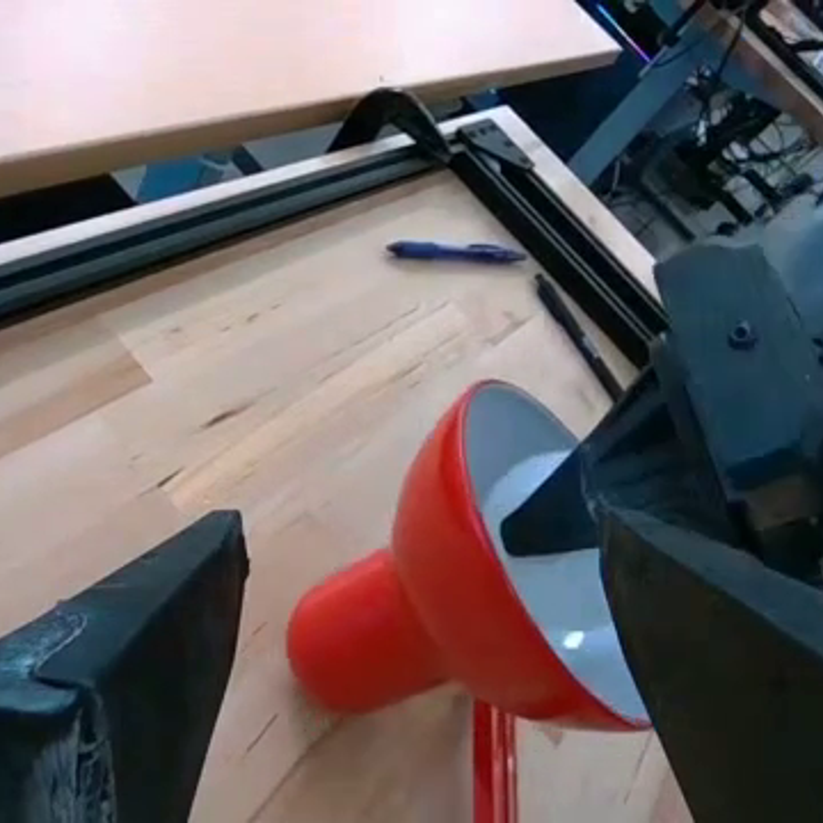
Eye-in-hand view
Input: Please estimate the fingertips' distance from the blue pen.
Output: Approx. 436 millimeters.
